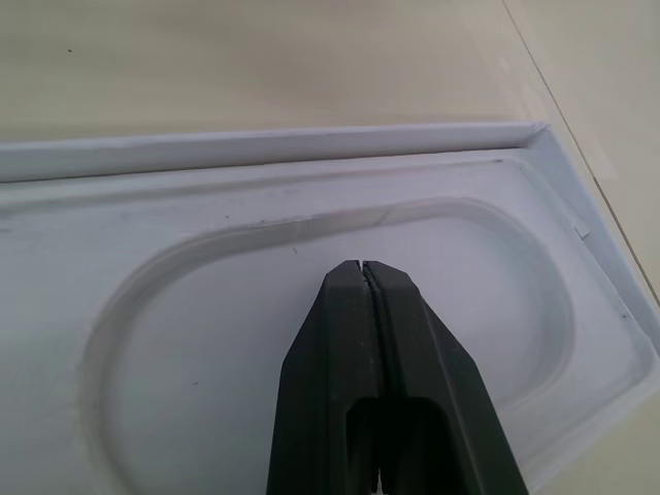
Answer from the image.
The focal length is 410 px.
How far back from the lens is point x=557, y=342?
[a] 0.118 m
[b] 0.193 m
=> a
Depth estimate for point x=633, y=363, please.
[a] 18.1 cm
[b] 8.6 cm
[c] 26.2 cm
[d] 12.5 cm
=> d
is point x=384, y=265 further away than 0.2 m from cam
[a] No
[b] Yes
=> a
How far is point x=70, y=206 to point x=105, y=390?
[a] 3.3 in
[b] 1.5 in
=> b
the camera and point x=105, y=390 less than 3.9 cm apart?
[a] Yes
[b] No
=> b
